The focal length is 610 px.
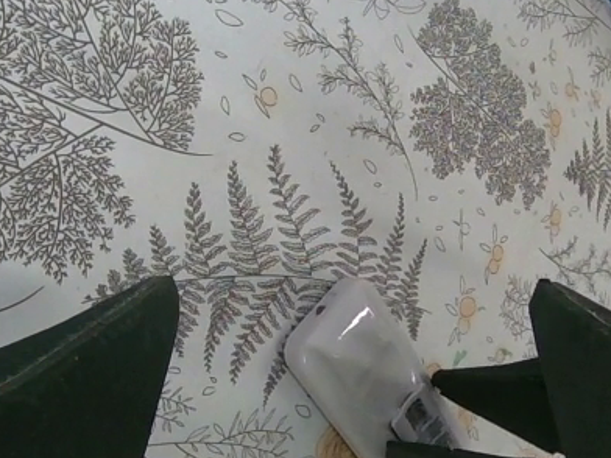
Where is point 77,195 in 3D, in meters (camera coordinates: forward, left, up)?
(0.200, 0.072, 0.011)

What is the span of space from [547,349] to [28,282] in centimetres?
15.1

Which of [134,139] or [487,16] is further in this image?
[487,16]

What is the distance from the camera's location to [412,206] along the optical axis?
0.288 m

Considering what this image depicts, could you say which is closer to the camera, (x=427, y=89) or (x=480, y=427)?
(x=427, y=89)

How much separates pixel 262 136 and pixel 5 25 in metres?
0.092

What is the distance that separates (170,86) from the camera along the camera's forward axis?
216 millimetres

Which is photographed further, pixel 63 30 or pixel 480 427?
pixel 480 427

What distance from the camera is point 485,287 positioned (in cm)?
32.4

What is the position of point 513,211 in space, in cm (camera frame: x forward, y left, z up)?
(33.5, -11.7, 1.0)

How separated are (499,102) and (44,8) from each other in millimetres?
227

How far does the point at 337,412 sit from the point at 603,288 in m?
0.247

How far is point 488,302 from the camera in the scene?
32.7cm

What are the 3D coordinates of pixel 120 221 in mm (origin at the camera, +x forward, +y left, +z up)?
(209, 61, 2)

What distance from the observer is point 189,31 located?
0.219 m

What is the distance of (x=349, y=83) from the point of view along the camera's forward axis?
262mm

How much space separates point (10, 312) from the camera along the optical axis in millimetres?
191

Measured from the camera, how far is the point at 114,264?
0.683 ft

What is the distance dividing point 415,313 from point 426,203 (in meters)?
0.054

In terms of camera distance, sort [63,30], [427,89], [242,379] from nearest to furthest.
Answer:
1. [63,30]
2. [242,379]
3. [427,89]

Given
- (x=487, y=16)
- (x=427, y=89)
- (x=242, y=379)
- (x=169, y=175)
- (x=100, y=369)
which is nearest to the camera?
(x=100, y=369)

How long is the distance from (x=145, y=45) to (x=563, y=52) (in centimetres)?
26.1

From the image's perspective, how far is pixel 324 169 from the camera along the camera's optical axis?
0.842 ft
